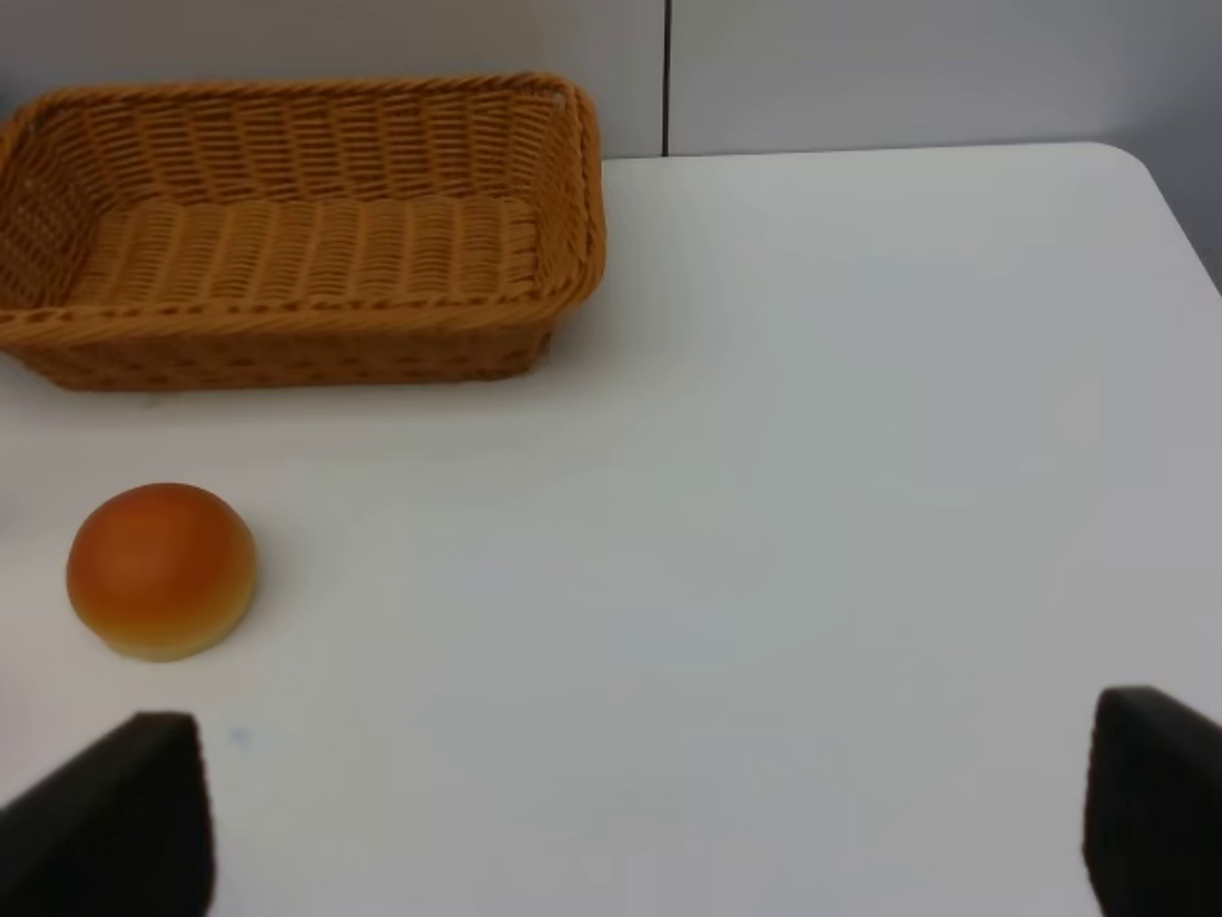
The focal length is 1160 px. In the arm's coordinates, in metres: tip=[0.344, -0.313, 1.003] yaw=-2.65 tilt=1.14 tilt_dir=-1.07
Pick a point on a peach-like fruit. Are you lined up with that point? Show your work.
Peach-like fruit: pixel (163, 570)
Going straight down, the gripper lands: below the image
Error right in the image ≈ -0.161 m
Error up in the image ≈ 0.202 m
Image right, in the arm's axes = (cos(yaw), sin(yaw)) = (cos(-2.65), sin(-2.65)) = (-0.882, -0.472)
Image up, in the arm's axes = (-sin(yaw), cos(yaw)) = (0.472, -0.882)
Move = error right × image right + error up × image up = -0.161 × (-0.882, -0.472) + 0.202 × (0.472, -0.882) = (0.237, -0.102) m
Goal = tip + move = (0.344, -0.313) + (0.237, -0.102) = (0.581, -0.415) m
Length of the move = √(0.237² + (-0.102)²) = 0.258 m
Lined up (within 0.02 m)? 0.258 ≥ 0.02, so no
